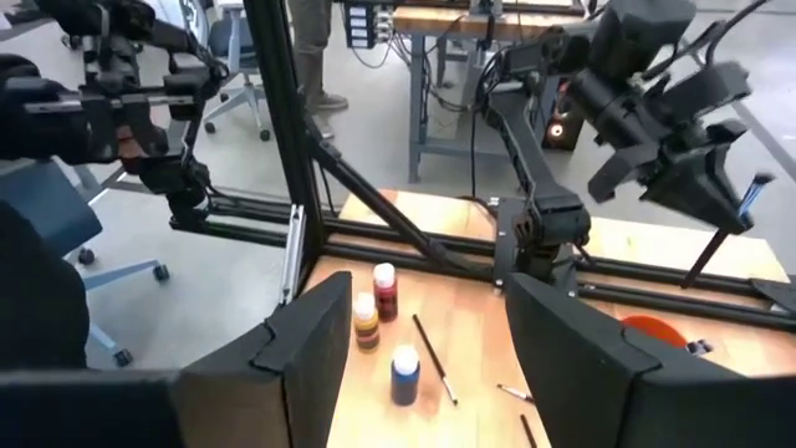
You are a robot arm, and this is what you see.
**Question:** Move the jaws to point at the white cap seen at (404, 355): how far each way? [centimeters] Reply in plain English.
**Answer:** 0.2 cm to the left and 24.3 cm down in the end effector's frame.

**Question:** Tell me the distance from the viewpoint to the white cap seen at (404, 355). [centimeters] Tell me briefly.
**Answer:** 45.0 cm.

